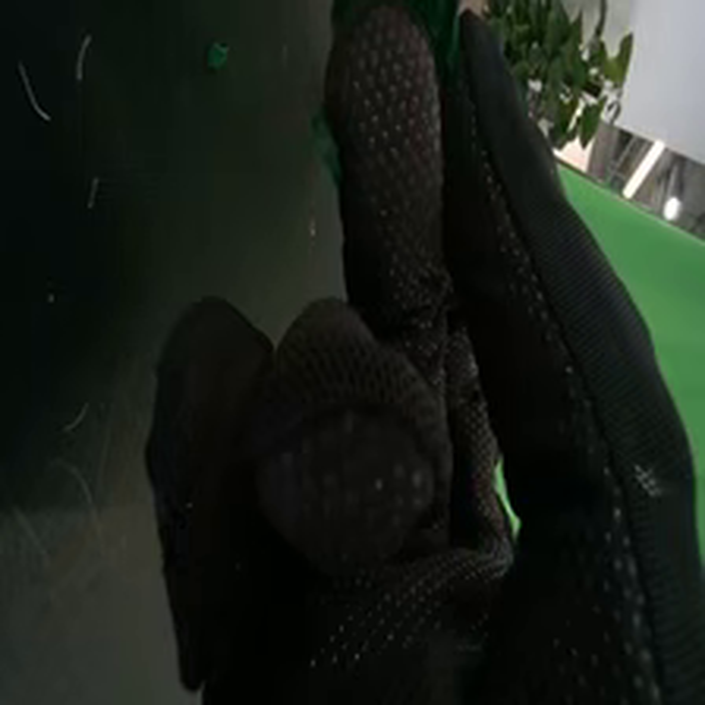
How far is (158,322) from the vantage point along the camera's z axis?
113 mm

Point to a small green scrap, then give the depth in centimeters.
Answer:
[218, 55], 10.6 centimeters
